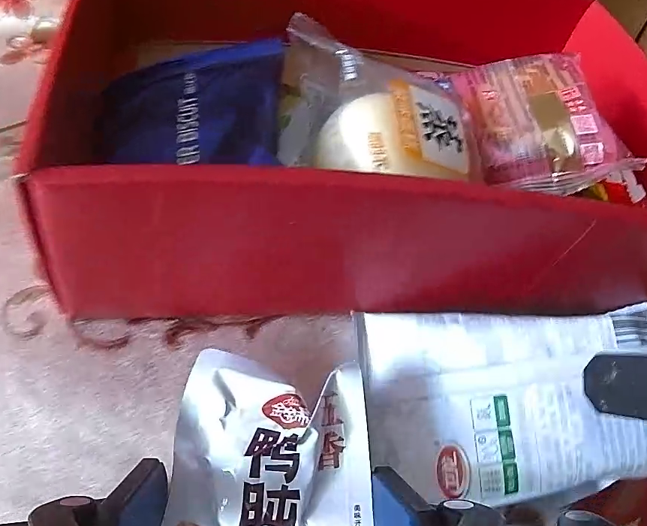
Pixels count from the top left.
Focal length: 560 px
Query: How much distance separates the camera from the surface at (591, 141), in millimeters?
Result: Approximately 199mm.
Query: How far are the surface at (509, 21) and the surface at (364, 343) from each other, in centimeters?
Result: I get 22.6cm.
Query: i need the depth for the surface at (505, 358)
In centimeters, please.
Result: 18.4cm, roughly.
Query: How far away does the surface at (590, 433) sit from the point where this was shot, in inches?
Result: Somewhere near 6.6in.
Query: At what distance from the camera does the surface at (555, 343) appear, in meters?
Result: 0.186m from the camera.
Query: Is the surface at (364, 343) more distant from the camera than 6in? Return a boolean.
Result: True
